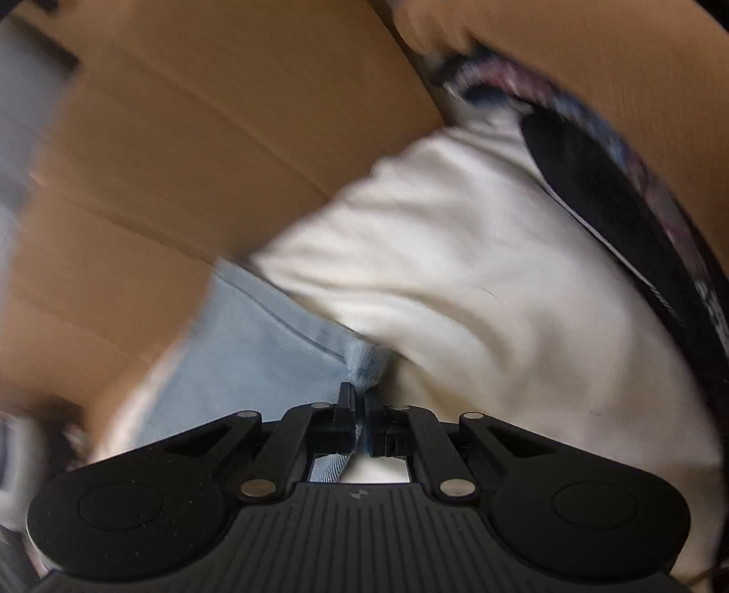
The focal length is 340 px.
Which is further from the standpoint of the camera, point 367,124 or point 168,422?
point 168,422

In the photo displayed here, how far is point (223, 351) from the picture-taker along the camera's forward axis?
245 mm

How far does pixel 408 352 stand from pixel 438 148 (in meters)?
0.135

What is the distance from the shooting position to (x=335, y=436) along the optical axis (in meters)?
0.092

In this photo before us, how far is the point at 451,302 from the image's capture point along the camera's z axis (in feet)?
0.518

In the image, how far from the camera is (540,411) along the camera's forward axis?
120mm

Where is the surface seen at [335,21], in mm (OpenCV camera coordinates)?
(-17, -154, 133)

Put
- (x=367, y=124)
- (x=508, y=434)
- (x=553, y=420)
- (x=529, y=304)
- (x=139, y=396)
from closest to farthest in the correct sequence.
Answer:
(x=508, y=434) < (x=553, y=420) < (x=529, y=304) < (x=367, y=124) < (x=139, y=396)

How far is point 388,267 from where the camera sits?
0.183 metres

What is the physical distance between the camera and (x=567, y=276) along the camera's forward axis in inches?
5.25

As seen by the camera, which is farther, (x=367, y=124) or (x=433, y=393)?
(x=367, y=124)

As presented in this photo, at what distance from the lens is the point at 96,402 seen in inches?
16.30

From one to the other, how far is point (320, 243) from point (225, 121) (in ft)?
0.333

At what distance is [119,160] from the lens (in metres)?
0.161

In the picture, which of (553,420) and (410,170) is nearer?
(553,420)

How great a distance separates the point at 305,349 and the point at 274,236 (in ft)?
0.355

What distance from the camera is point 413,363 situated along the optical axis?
155 millimetres

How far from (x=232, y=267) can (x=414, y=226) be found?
0.157 m

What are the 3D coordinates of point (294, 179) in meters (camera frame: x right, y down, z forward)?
(-0.051, -0.090, 0.221)

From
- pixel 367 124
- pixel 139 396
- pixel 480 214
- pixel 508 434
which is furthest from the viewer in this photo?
pixel 139 396

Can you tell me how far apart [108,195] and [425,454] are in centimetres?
25.2

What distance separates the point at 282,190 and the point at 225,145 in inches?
2.17

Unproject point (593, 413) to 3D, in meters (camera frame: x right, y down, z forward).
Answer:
(0.091, 0.042, 0.109)
